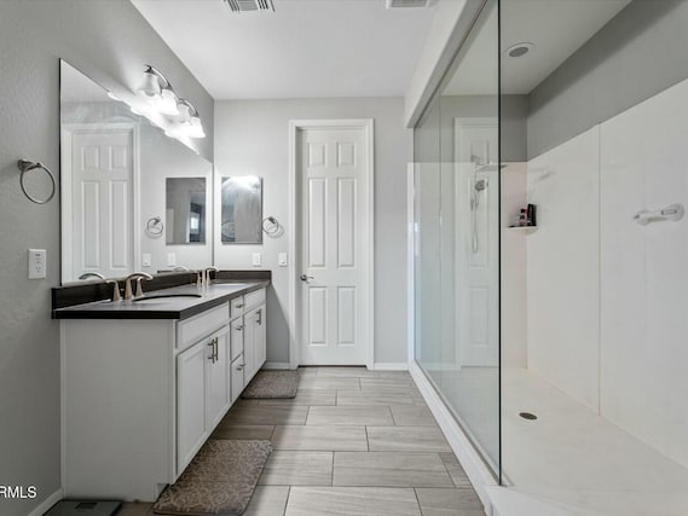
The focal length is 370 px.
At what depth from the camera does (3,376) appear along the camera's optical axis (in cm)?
133

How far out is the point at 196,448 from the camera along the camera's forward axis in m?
1.80

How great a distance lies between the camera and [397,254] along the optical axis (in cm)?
356

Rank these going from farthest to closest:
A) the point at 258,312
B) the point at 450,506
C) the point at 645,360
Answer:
the point at 258,312
the point at 645,360
the point at 450,506

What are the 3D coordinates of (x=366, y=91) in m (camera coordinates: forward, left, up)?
(3.45, -0.21, 1.55)

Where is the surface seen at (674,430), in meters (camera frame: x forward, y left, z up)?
(1.88, -1.64, -0.86)

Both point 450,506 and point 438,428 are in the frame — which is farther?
point 438,428

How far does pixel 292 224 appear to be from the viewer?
352 centimetres

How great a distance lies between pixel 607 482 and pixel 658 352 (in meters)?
0.74

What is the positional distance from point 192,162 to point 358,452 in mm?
2494

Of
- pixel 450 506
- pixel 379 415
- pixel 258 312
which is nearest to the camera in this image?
pixel 450 506

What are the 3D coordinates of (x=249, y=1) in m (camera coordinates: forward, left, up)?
(2.17, 0.56, 1.51)

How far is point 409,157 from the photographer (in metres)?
3.52

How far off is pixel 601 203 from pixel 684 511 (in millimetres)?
1700

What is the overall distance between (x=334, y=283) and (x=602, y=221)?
218 cm

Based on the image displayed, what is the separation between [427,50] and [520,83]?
89 centimetres

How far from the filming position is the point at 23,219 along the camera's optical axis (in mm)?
1418

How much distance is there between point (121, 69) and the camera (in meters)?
2.09

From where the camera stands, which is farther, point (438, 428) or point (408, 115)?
point (408, 115)

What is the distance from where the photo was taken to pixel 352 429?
2310mm

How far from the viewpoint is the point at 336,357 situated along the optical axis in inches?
142

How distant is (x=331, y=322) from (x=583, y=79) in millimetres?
2813

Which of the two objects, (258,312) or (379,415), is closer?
(379,415)
